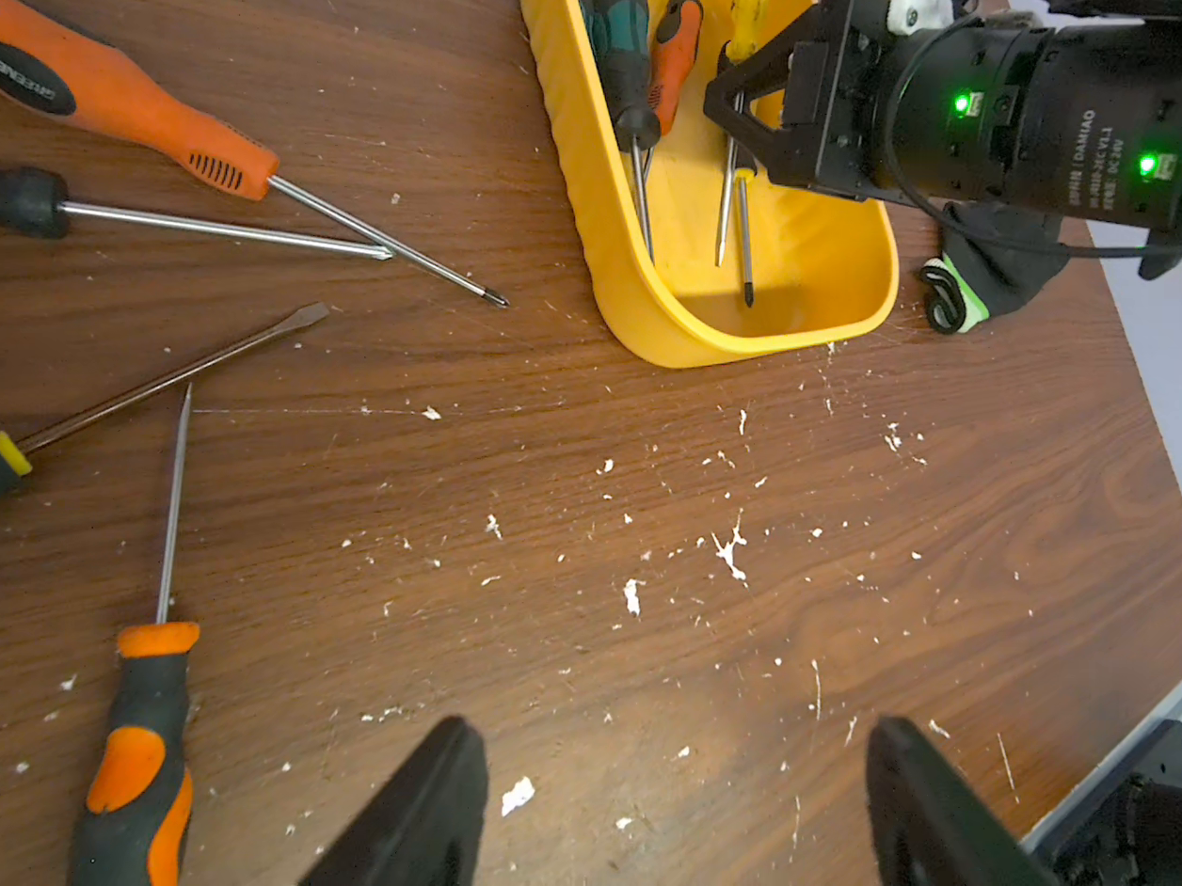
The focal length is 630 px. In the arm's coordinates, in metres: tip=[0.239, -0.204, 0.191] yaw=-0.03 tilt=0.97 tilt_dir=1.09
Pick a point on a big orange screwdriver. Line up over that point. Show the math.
Big orange screwdriver: at (87, 81)
Going straight down, the gripper lands at: (418, 670)
Offset right in the picture ≈ -0.131 m
Offset up in the picture ≈ 0.169 m
Picture right, in the arm's axes = (cos(yaw), sin(yaw)) = (cos(-0.03), sin(-0.03)) = (1.000, -0.030)
Picture up, in the arm's axes = (-sin(yaw), cos(yaw)) = (0.030, 1.000)
Move = offset right * picture right + offset up * picture up = -0.131 * (1.000, -0.030) + 0.169 * (0.030, 1.000) = (-0.126, 0.173) m
New position = tip + move = (0.239, -0.204) + (-0.126, 0.173) = (0.113, -0.031) m
Distance to move = sqrt((-0.126)^2 + 0.173^2) = 0.214 m
Lined up to begin with (within 0.02 m)? 0.214 >= 0.02, so no
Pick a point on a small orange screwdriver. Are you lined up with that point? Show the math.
Small orange screwdriver: at (139, 754)
Going straight down, the gripper lands at: (418, 670)
Offset right in the picture ≈ -0.077 m
Offset up in the picture ≈ -0.017 m
Picture right, in the arm's axes = (cos(yaw), sin(yaw)) = (cos(-0.03), sin(-0.03)) = (1.000, -0.030)
Picture up, in the arm's axes = (-sin(yaw), cos(yaw)) = (0.030, 1.000)
Move = offset right * picture right + offset up * picture up = -0.077 * (1.000, -0.030) + (-0.017) * (0.030, 1.000) = (-0.078, -0.015) m
New position = tip + move = (0.239, -0.204) + (-0.078, -0.015) = (0.161, -0.219) m
Distance to move = sqrt((-0.078)^2 + (-0.015)^2) = 0.079 m
Lined up (within 0.02 m)? 0.079 >= 0.02, so no
